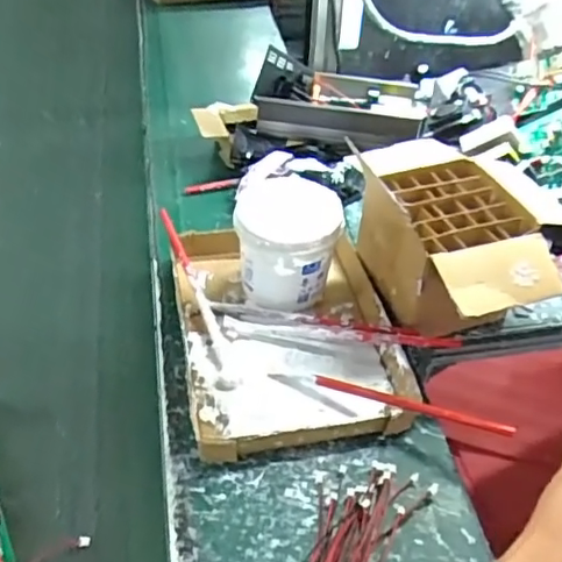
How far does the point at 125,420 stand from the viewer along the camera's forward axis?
2.280 feet

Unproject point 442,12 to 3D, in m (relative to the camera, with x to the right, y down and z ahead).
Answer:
(0.297, -0.493, 1.192)

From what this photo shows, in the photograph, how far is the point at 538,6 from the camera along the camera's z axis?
3.549 feet

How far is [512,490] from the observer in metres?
1.135

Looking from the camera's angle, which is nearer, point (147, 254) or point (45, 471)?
point (45, 471)

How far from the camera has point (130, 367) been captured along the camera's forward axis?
29.69 inches

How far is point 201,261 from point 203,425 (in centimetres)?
26.2

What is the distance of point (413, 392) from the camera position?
2.280 feet

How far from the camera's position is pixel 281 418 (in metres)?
0.690

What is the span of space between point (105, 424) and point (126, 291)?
0.210m

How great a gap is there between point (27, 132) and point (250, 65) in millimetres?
522

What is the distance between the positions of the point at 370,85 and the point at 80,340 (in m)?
0.596

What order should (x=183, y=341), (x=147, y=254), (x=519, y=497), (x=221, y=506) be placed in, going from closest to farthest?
(x=221, y=506), (x=183, y=341), (x=147, y=254), (x=519, y=497)

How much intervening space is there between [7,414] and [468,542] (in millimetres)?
490

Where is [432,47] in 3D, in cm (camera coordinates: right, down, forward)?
(27.3, -42.2, 117.3)

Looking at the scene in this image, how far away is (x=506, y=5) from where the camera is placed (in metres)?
1.118

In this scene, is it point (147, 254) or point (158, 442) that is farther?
point (147, 254)

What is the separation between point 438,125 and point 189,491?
623 mm

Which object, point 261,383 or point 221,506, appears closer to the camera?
point 221,506

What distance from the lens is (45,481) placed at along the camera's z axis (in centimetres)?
65.8

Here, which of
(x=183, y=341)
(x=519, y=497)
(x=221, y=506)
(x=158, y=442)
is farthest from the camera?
(x=519, y=497)

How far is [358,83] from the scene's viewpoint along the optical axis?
1036 mm

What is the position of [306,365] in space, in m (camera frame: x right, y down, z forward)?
(0.029, 0.096, 0.736)
